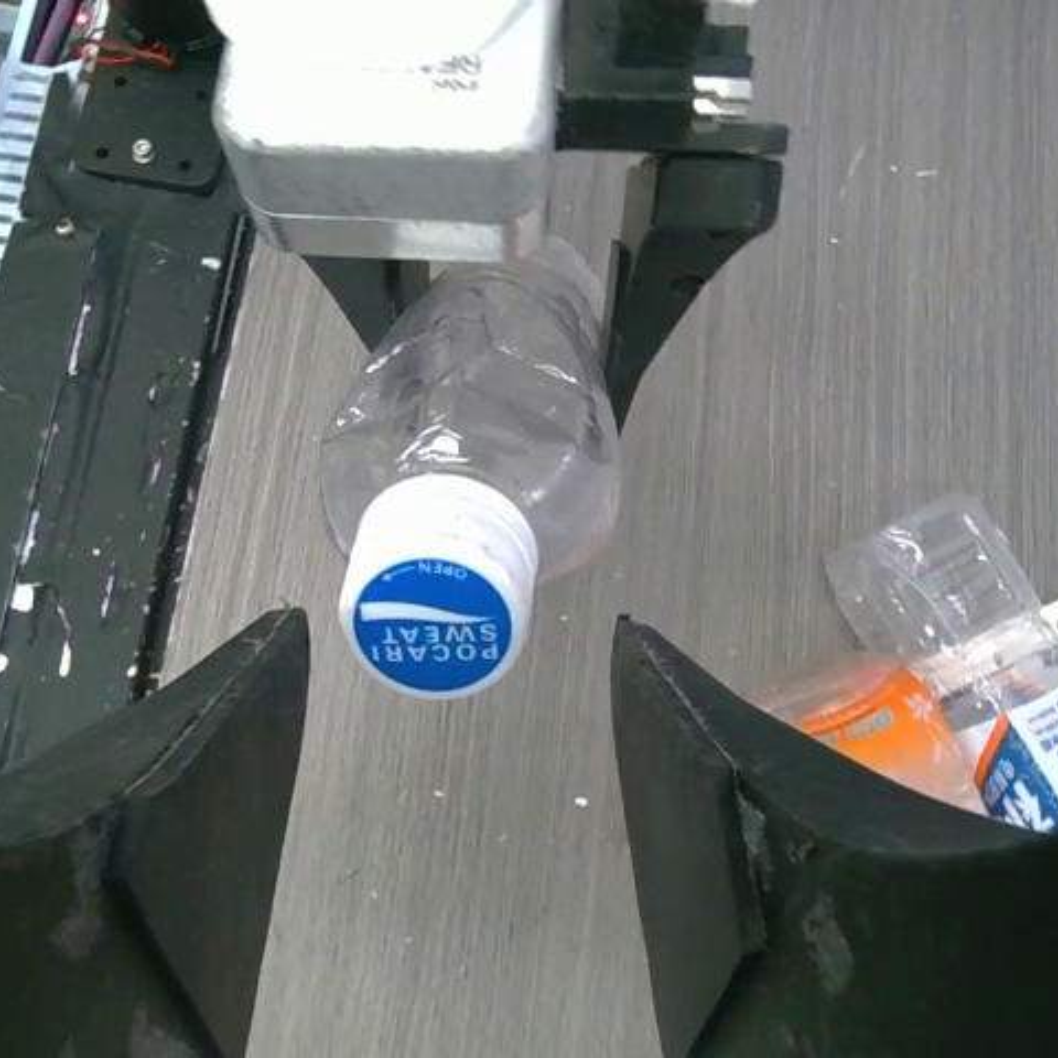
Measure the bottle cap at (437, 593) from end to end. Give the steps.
True size ≈ 3.6 cm
Edge pixels: (411, 695), (468, 480)
Size in the image = √((468 − 411)² + (695 − 480)²) = 222 px
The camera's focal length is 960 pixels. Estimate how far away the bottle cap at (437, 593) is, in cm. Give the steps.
Distance = focal length × true size / size in the image = 960 × 3.6 / 222 = 15.6 cm
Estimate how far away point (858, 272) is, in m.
0.48
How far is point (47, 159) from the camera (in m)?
0.46
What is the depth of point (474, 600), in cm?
14.6
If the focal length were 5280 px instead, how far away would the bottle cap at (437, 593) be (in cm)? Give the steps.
Distance = focal length × true size / size in the image = 5280 × 3.6 / 222 = 85.6 cm
